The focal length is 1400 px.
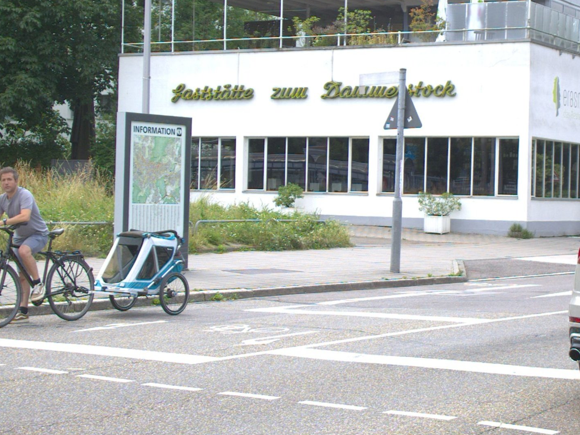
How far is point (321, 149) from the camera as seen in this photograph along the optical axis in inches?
1519

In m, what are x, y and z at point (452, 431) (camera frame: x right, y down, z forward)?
(0.99, 1.30, 8.52)

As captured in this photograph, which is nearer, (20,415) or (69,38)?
(20,415)

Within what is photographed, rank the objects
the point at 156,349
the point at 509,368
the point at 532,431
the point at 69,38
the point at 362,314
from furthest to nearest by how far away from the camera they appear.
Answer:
the point at 69,38
the point at 362,314
the point at 156,349
the point at 509,368
the point at 532,431

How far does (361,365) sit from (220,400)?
2.13m

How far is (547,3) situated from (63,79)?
1465 cm

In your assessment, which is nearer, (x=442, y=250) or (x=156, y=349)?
(x=156, y=349)

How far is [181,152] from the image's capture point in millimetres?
21228

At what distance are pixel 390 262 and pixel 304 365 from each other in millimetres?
13868

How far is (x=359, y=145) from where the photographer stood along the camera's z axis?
4497cm

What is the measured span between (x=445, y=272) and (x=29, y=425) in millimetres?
15857

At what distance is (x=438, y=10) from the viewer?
3649cm

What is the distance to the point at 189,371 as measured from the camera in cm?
1113

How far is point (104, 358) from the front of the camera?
1198 centimetres

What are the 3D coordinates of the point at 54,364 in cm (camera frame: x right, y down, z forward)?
(-195, 120, 1159)

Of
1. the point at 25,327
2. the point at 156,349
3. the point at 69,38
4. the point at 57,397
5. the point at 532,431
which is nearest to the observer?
the point at 532,431

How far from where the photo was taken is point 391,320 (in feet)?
51.1

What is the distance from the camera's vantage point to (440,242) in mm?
32964

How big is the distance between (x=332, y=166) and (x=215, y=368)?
31.8 meters

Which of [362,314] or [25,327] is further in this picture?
[362,314]

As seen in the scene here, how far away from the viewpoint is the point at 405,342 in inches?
520

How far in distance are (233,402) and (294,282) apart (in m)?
10.9

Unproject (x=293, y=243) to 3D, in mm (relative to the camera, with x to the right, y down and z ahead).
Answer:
(74, 514, 27467)
